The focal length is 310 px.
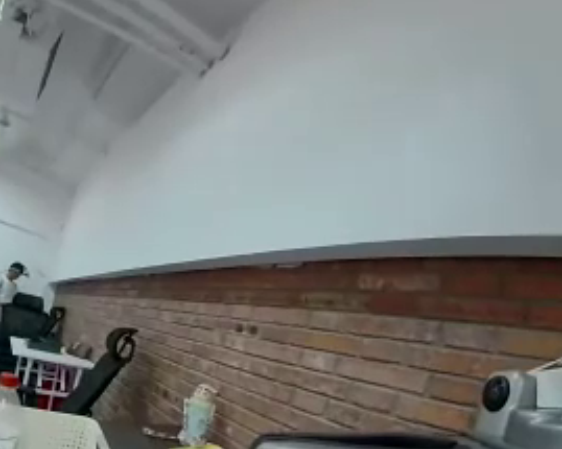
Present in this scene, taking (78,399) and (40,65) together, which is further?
(40,65)

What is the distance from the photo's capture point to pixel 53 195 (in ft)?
14.412

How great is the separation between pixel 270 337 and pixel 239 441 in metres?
0.366

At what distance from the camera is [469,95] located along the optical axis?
0.744 meters

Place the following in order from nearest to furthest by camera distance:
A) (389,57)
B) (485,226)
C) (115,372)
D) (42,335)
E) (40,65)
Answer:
(485,226), (389,57), (115,372), (40,65), (42,335)

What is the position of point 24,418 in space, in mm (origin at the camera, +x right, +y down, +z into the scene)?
(-497, 354, 403)

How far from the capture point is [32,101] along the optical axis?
238.0cm

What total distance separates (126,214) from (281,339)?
1653 millimetres

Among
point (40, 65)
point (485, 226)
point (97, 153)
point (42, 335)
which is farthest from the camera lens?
point (97, 153)

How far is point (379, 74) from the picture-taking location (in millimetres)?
981

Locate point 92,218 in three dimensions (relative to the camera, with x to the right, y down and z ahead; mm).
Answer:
(-1864, -152, 2899)

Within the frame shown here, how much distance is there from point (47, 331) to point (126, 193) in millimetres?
1941

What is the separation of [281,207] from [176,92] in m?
1.861

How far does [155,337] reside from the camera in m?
1.452

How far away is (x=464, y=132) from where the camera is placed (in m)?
0.713

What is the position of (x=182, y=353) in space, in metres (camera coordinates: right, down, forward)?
(-0.418, 0.552, 1.240)

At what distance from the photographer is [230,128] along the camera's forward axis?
1.490 metres

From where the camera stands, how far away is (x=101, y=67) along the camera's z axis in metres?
2.588

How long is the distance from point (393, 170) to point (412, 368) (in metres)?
0.468

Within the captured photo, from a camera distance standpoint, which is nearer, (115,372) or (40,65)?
(115,372)

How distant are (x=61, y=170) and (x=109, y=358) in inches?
166.30

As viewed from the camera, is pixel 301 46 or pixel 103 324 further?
pixel 103 324

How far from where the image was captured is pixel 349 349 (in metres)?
0.797
